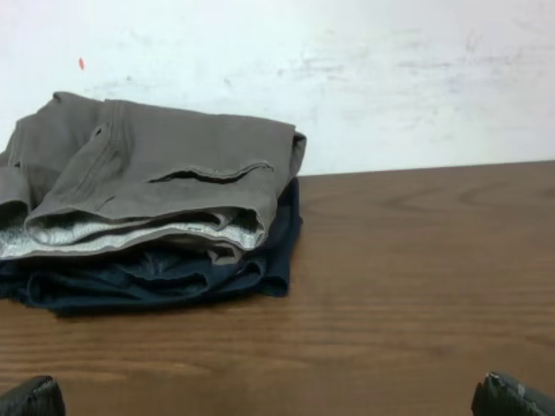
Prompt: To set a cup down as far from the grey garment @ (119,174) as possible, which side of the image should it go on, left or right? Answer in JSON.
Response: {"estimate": "right"}

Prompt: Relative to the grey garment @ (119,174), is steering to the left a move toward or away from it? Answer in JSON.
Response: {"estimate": "toward"}

